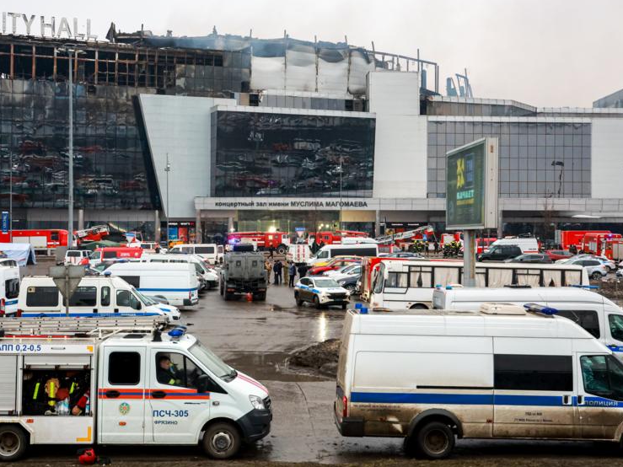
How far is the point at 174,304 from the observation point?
31.6m

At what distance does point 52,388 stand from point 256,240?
63.5 m

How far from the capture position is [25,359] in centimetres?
1062

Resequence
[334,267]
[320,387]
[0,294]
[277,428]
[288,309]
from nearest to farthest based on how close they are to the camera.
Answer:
1. [277,428]
2. [320,387]
3. [0,294]
4. [288,309]
5. [334,267]

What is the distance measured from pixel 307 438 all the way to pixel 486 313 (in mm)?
3678

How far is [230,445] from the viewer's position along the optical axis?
1094 centimetres

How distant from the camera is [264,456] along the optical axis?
37.0ft

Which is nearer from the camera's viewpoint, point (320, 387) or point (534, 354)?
point (534, 354)

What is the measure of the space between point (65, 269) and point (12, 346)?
16.5ft

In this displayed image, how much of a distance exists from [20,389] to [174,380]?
2236 millimetres

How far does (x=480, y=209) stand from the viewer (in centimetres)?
2370

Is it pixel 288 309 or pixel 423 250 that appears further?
pixel 423 250

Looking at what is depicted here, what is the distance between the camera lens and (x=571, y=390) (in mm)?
11344

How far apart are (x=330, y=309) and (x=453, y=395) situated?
23.1 m

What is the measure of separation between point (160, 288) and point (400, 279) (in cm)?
1027

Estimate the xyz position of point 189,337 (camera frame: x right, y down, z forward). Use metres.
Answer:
(-1.99, 1.70, 11.92)

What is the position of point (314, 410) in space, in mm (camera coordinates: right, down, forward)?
(63, 3504, 14642)

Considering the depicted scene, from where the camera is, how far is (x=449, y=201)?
1045 inches

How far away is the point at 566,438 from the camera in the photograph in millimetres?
11370

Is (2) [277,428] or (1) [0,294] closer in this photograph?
(2) [277,428]

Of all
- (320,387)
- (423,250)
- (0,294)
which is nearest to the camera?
(320,387)

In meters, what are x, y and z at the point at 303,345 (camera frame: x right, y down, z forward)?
(-0.24, 3.49, 23.05)

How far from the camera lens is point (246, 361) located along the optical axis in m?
20.1
